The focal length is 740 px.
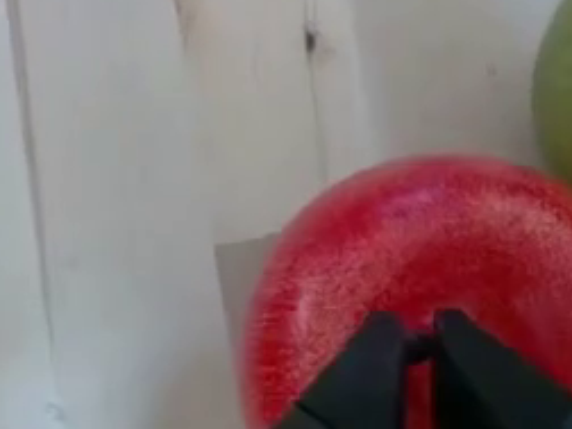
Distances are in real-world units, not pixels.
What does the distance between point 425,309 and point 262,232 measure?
7.8 centimetres

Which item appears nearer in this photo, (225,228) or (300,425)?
(300,425)

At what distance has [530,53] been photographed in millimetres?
195

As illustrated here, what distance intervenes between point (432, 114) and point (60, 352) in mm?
113

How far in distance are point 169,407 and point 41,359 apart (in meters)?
0.03

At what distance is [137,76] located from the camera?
0.645 feet

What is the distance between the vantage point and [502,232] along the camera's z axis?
119 mm

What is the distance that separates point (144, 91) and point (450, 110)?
3.18 inches

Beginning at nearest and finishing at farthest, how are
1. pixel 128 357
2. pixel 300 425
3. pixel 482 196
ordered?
pixel 300 425 < pixel 482 196 < pixel 128 357

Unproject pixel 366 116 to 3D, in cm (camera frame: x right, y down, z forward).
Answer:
(2.2, -2.6, 19.4)

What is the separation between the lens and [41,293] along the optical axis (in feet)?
0.62

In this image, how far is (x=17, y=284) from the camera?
0.621ft

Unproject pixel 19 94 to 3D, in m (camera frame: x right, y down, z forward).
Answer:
(-0.069, -0.031, 0.197)

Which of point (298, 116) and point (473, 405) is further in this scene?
point (298, 116)

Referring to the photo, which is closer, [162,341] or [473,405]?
[473,405]

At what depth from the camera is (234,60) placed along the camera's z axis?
0.20 metres

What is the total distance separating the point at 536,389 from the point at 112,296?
0.432ft

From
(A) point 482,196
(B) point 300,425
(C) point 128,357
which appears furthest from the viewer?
(C) point 128,357

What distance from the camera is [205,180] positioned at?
0.19 metres

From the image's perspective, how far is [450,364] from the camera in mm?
85

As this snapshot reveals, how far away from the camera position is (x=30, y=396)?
185 mm

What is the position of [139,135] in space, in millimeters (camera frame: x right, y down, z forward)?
(-38, -21, 194)

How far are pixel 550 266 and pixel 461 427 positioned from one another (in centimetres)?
4.7
